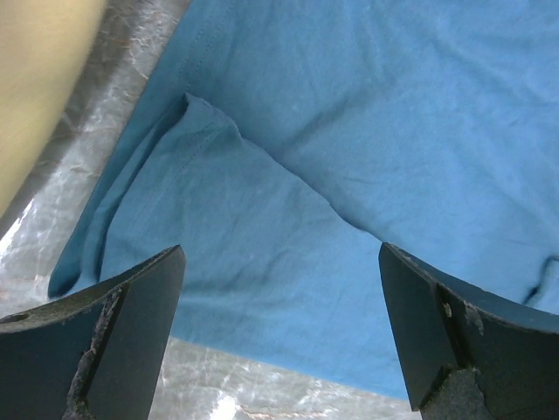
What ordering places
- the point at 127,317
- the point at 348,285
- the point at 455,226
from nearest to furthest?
the point at 127,317
the point at 348,285
the point at 455,226

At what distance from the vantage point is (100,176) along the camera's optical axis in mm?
175

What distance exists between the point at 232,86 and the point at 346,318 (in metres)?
0.190

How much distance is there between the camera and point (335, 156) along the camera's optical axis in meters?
0.228

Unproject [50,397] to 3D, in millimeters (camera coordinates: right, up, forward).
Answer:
(-46, -37, 67)

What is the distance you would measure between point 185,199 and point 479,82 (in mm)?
237

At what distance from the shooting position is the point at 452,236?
0.296 meters

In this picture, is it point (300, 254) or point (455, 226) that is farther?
point (455, 226)

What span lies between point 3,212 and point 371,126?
0.206 meters

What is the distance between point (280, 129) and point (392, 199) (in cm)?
10.5

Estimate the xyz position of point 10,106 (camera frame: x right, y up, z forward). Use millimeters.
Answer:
(-84, 32, 104)

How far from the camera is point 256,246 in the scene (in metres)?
0.220

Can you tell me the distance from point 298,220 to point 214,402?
0.147 metres

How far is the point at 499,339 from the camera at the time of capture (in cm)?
6.6

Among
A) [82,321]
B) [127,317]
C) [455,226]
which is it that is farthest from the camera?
[455,226]

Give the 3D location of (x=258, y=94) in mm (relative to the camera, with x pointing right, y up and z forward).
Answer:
(-15, 67, 197)

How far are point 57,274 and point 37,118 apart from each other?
90 mm

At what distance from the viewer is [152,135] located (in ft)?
0.567

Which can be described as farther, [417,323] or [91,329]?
[417,323]

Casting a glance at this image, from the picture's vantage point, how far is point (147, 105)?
0.173 m

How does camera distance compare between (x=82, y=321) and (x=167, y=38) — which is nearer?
(x=82, y=321)

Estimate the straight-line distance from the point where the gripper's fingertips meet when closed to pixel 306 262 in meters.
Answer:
0.091

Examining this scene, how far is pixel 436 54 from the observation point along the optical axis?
24.0cm

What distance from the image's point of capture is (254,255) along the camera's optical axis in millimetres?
221

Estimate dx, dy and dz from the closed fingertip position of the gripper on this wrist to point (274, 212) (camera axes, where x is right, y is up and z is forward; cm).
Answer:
(-0.4, 1.8, 6.4)

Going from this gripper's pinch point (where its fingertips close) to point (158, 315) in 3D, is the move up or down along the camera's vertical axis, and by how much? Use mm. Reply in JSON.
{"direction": "down", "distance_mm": 18}

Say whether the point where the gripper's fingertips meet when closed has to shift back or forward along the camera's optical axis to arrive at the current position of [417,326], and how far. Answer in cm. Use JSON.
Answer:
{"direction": "back", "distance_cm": 4.1}
